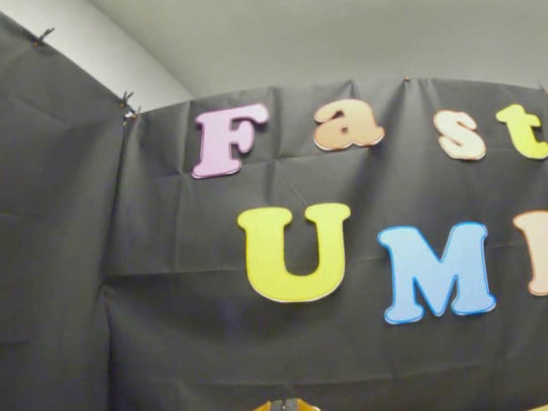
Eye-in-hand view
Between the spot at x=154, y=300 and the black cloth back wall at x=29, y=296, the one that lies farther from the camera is the spot at x=154, y=300.
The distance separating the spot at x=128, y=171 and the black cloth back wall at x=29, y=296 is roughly 29 inches.
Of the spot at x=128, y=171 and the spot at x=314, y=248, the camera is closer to the spot at x=314, y=248.
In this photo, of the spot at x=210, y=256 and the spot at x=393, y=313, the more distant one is the spot at x=210, y=256.
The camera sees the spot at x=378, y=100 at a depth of 45 inches.
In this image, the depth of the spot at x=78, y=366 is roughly 32 inches.
